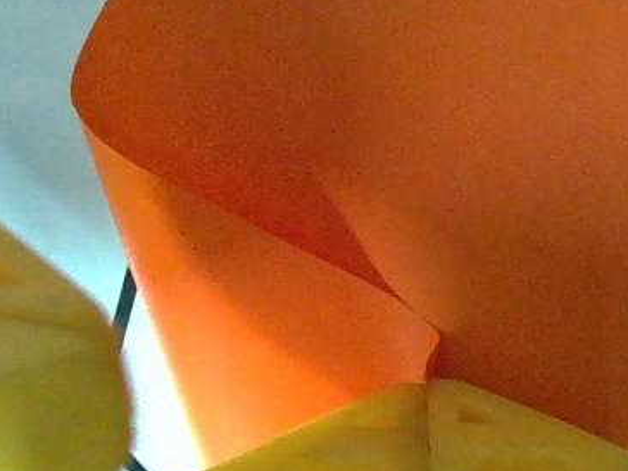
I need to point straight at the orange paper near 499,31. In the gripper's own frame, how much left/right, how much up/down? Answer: It's 9 mm to the right and 50 mm up in the gripper's frame.
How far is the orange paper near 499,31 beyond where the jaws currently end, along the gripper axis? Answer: About 15 mm, forward only.
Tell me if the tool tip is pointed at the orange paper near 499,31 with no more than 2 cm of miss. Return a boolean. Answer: False
